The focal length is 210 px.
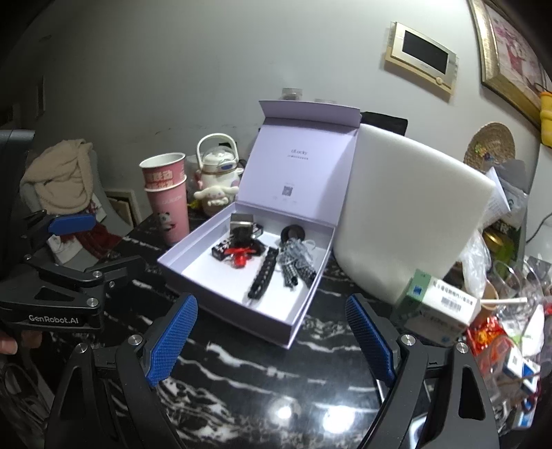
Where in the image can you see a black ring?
(292, 233)

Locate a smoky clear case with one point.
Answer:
[241,223]

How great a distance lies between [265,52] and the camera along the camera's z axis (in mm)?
460

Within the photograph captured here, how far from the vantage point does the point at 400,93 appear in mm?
429

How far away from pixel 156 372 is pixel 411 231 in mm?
306

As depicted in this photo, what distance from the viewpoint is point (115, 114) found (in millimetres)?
674

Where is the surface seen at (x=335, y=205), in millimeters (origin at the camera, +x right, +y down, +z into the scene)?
(118, -56, 384)

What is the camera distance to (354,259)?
1.127ft

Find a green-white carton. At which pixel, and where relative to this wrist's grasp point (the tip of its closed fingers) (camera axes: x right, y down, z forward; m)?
(437,304), offset (0.218, 0.054, 0.078)

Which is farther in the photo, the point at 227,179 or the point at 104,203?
the point at 104,203

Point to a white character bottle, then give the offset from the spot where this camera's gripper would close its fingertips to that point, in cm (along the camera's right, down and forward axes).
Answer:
(217,173), offset (-11.6, -16.9, 29.8)

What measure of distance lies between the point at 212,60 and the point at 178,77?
14.6cm

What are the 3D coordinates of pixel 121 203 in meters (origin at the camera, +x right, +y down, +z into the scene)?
(-0.791, -0.167, 0.905)

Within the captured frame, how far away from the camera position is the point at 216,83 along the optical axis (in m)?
0.547

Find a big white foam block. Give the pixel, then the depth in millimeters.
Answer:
(406, 214), 248 millimeters

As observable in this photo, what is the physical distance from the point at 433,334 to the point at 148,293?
45.6cm

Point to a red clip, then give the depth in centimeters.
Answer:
(239, 259), 35.9 centimeters

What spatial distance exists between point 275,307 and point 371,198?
22.5 centimetres

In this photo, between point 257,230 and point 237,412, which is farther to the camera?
point 257,230

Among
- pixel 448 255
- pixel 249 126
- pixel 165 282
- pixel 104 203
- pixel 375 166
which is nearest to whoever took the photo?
pixel 448 255

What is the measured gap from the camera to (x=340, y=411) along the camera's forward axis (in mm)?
173

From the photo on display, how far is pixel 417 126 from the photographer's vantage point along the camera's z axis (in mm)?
466

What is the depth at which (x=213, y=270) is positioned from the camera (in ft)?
1.178
